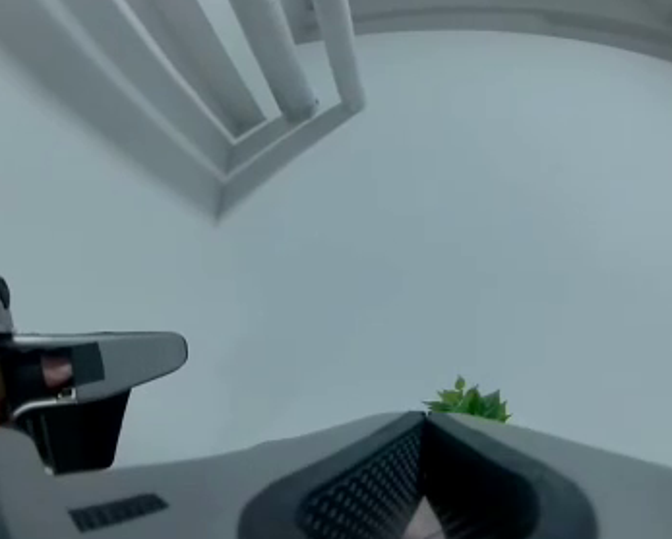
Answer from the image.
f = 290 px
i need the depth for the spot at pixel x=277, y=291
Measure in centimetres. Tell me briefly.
About 86.5 centimeters from the camera.
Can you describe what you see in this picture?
Dark and grey gripper parts are in the foreground, with green leaves poking up behind them, a plain pale surface filling most of the view, and a white slatted or barred structure at the top left.
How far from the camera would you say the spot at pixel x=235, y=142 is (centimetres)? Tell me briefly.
Depth: 107.8 centimeters.
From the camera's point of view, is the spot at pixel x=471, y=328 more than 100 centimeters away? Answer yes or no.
no
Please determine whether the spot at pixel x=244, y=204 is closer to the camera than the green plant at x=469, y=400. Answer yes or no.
no
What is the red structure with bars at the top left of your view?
The barred structure is white or pale grey, not red.
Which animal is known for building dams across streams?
Beavers are known for building dams across streams.
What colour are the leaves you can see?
Green.
